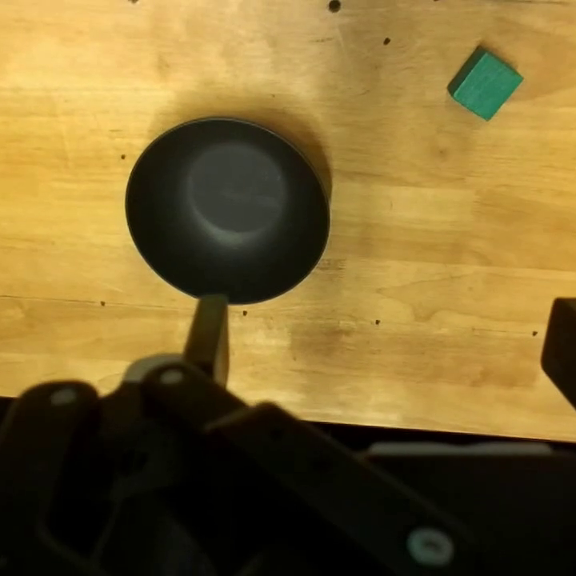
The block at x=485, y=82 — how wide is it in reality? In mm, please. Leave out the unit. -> 43
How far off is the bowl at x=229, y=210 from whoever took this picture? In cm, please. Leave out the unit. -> 54.9
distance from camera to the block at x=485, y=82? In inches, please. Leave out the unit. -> 17.7
